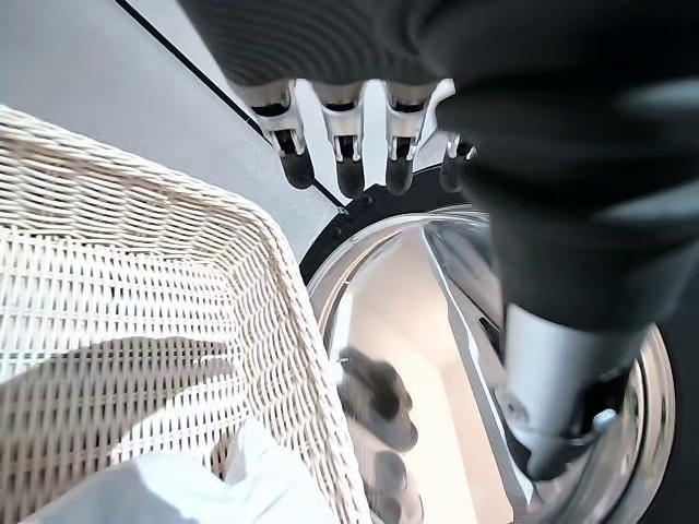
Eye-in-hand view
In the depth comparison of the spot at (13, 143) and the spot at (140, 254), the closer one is the spot at (13, 143).
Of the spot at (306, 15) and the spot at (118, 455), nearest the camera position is the spot at (306, 15).
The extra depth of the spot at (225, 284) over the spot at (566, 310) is twenty-six centimetres.
